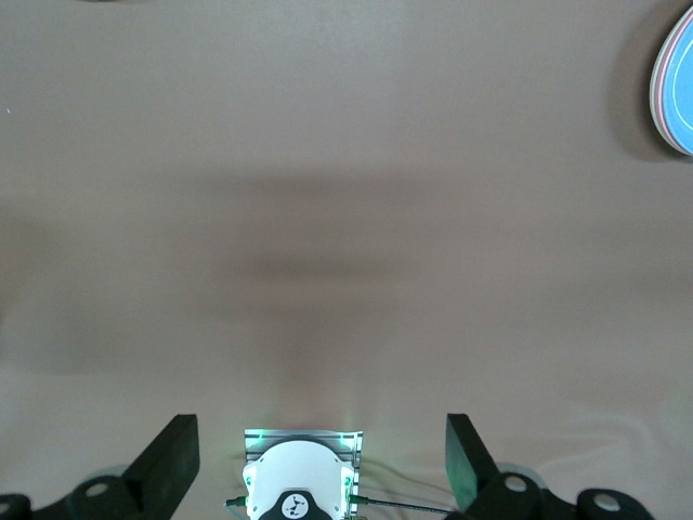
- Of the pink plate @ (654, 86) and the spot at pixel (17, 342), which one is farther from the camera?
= spot at pixel (17, 342)
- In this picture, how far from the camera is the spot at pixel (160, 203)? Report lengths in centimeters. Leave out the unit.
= 51.9
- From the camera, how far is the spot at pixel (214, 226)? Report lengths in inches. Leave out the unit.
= 21.1
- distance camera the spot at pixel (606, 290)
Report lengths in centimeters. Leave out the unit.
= 60.8
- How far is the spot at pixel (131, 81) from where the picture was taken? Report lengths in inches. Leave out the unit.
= 18.2
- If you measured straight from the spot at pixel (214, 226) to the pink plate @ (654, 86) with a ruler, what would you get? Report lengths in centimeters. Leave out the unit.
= 55.0
